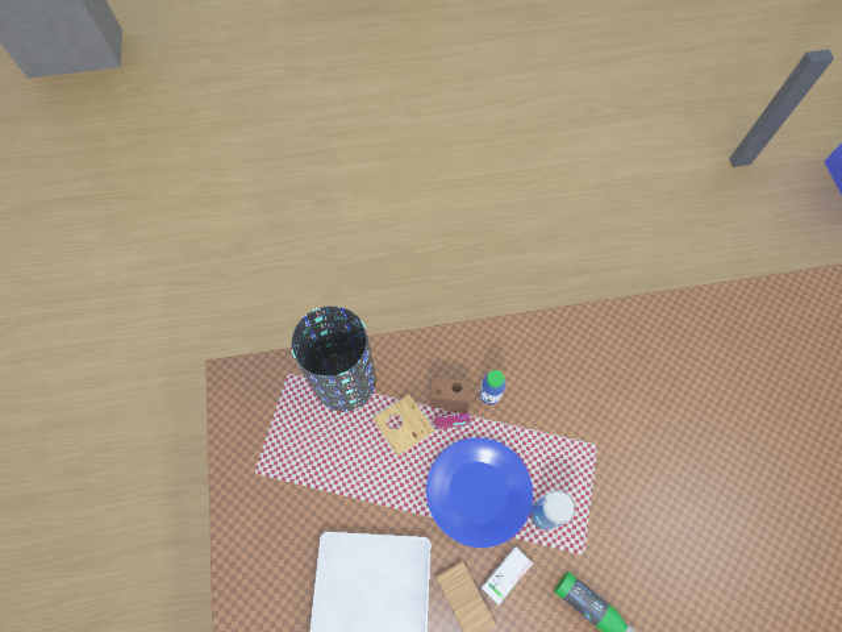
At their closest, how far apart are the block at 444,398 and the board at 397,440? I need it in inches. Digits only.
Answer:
0.7
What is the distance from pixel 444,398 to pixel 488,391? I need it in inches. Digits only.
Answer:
3.3
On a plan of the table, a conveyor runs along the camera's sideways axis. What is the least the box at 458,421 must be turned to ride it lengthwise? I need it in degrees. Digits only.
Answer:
9
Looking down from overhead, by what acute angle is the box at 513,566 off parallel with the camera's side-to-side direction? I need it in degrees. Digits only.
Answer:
46
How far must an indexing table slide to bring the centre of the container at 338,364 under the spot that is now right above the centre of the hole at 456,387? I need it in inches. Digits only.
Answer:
8.7
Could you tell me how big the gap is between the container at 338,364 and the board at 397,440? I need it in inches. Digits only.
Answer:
1.3
